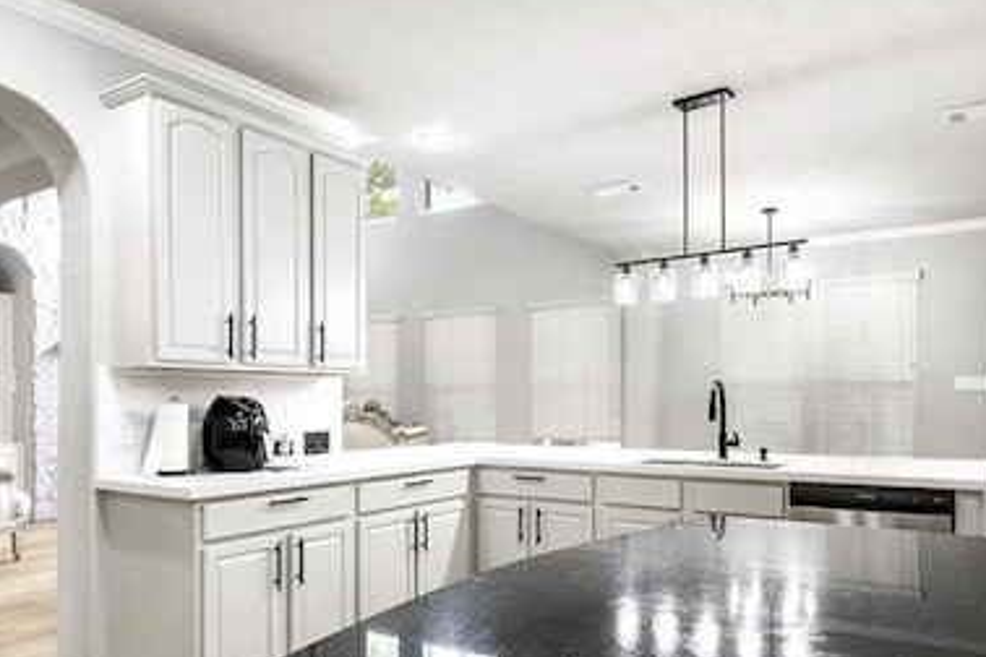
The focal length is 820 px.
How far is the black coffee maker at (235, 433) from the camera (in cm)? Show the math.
Edge pixels: (235, 395), (235, 472)
Physical size ≈ 31.5 cm
Apparent size = 472 − 395 = 77 px
Depth = focal length × physical size ÷ apparent size = 820 × 31.5 ÷ 77 = 335.5 cm
